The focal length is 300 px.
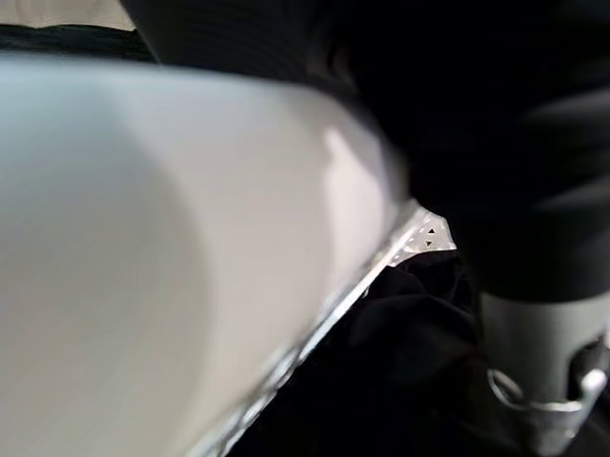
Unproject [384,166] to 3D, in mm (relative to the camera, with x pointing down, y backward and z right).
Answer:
(-18, -69, 17)

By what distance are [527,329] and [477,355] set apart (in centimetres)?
5.7

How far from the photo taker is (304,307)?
67 mm

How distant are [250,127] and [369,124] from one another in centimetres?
2.7

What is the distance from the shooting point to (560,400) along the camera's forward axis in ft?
0.280

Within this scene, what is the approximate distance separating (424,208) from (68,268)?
71mm

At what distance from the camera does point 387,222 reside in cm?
7.6

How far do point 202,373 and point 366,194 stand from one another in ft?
0.162

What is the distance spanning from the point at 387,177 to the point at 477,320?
0.051 meters

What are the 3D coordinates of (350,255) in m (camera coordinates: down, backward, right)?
(0.003, -0.072, 0.010)

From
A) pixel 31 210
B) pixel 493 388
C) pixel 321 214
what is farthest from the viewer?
pixel 493 388

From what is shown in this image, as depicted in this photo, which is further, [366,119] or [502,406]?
[502,406]

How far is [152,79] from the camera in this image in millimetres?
60

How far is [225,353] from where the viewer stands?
0.056 meters

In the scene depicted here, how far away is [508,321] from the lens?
0.076 meters

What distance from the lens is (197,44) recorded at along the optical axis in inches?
2.09

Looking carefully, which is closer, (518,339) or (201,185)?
(201,185)

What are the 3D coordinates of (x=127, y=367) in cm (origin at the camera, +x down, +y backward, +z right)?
(1.8, -4.5, -2.7)

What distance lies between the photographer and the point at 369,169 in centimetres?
6.7

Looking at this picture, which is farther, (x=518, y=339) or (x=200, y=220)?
(x=518, y=339)

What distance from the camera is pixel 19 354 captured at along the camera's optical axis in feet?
0.115

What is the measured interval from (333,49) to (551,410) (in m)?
0.114

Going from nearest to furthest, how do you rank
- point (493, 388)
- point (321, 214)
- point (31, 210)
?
1. point (31, 210)
2. point (321, 214)
3. point (493, 388)
